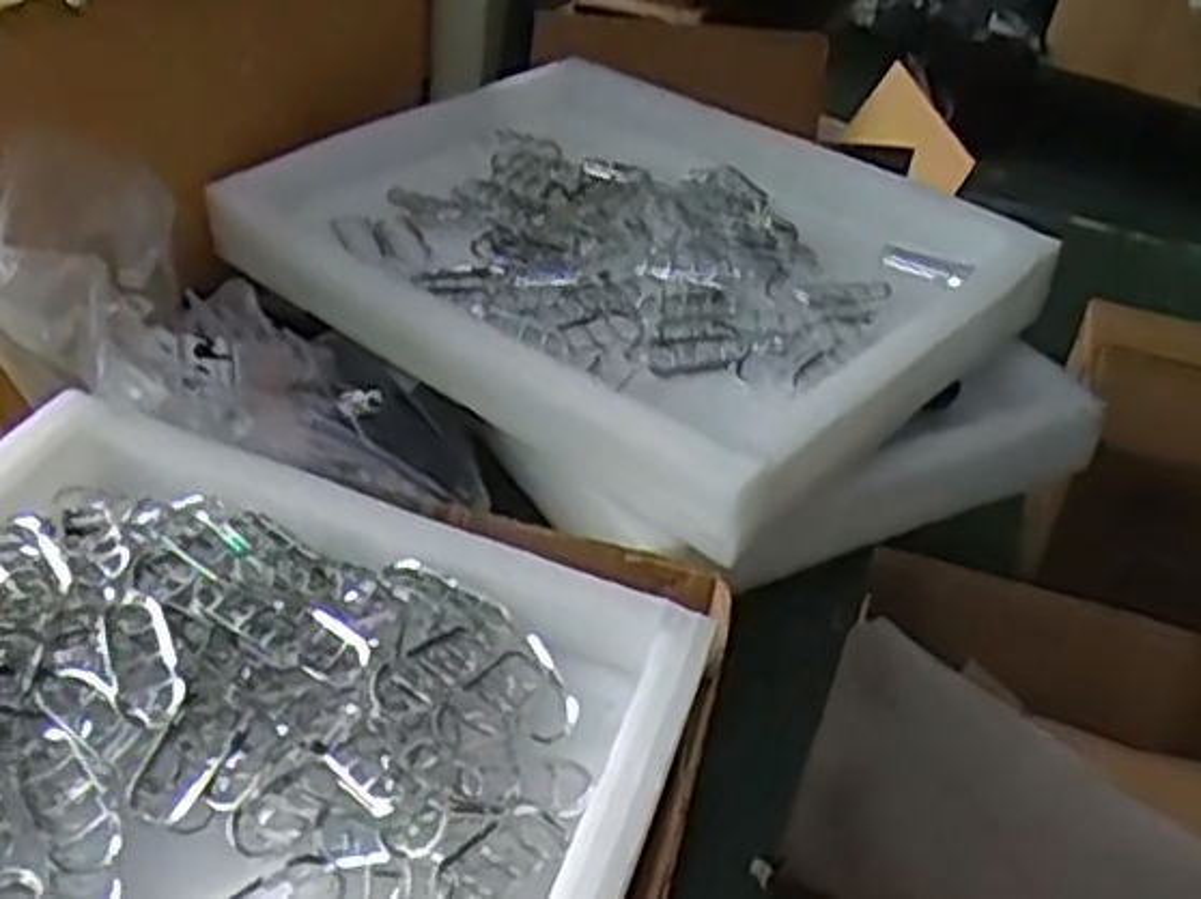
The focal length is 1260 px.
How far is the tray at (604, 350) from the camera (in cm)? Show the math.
Opposite edges: (211, 183), (880, 447)
Real span ≈ 38.7 cm
Apparent span = sqrt((880 - 211)^2 + (447 - 183)^2) = 719 px
Depth = focal length * real span / apparent span = 1260 * 38.7 / 719 = 67.8 cm
